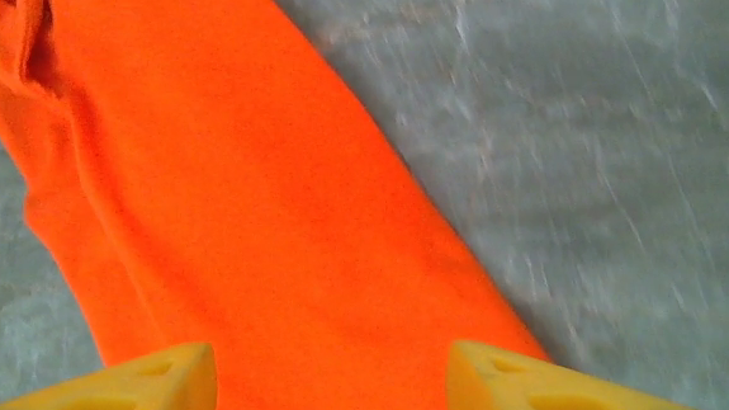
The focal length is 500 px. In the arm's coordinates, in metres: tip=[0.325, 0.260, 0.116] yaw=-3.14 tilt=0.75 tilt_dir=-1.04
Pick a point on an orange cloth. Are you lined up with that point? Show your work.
Orange cloth: at (219, 201)
Where the gripper would land, going straight down: (441, 319)
Offset right in the image ≈ -0.095 m
Offset up in the image ≈ 0.047 m
Image right, in the arm's axes = (cos(yaw), sin(yaw)) = (cos(-3.14), sin(-3.14)) = (-1.000, -0.002)
Image up, in the arm's axes = (-sin(yaw), cos(yaw)) = (0.002, -1.000)
Move = offset right · image right + offset up · image up = -0.095 · (-1.000, -0.002) + 0.047 · (0.002, -1.000) = (0.095, -0.047) m
Target = tip + move = (0.325, 0.260) + (0.095, -0.047) = (0.420, 0.213) m
Length of the move = √(0.095² + (-0.047)²) = 0.106 m
Lined up (within 0.02 m)? 0.106 ≥ 0.02, so no
